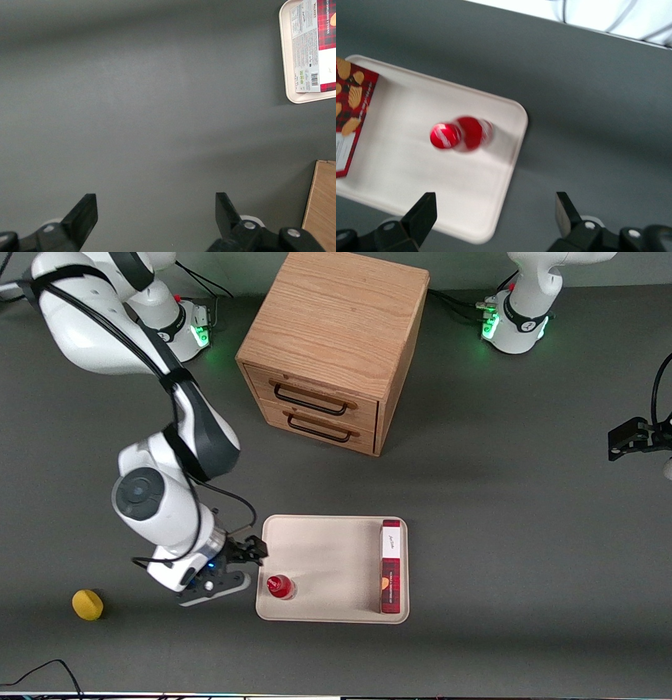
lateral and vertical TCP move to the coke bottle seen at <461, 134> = 4.1 cm to the left, 3.5 cm up.
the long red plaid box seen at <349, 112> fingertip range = 33.8 cm.
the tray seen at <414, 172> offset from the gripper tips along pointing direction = 22.2 cm.
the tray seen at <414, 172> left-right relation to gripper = Left.
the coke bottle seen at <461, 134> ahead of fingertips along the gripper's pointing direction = 7.7 cm.
